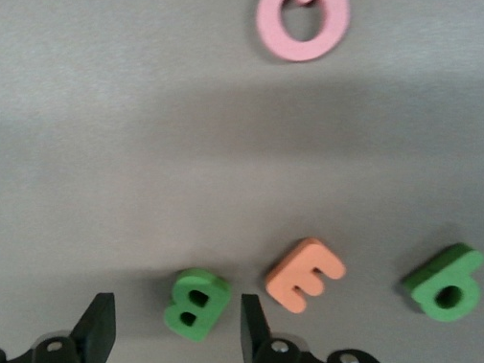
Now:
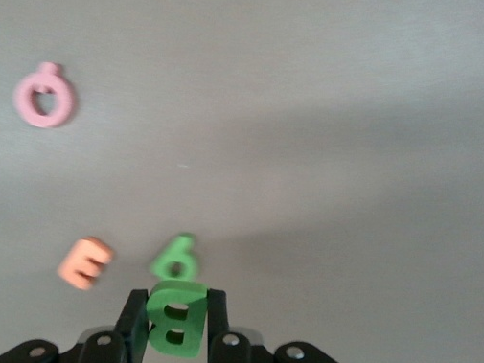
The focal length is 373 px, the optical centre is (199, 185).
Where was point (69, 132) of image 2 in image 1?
[326, 74]
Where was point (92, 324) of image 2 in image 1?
hidden
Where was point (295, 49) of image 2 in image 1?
out of view
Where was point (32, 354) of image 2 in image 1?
on the gripper
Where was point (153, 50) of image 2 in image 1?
out of view
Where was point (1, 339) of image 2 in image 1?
out of view
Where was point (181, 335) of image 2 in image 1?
moved
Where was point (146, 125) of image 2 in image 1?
[452, 76]
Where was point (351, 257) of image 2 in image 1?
out of view
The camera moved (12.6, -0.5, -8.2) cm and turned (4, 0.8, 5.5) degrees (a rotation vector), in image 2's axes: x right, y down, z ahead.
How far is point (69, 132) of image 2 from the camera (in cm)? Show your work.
Same point in image 1: (326, 74)
Lens distortion: small
Corrected for the turn = (326, 74) rotated by (-4, -0.8, -5.5) degrees = (308, 91)
Disparity in x = 308 − 69 = 239 px
Pixels from centre = 308 − 199 = 109 px
Depth = (focal length × move right − pixels from centre × move ahead) / disparity = (373 × 12.6 − 109 × (-8.2)) / 239 = (4699.8 − (-893.8)) / 239 = 5593.6 / 239 = 23.4 cm
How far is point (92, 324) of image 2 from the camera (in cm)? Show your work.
Same point in image 1: hidden, so can't triangulate
Estimated depth ≈ 25.4 cm
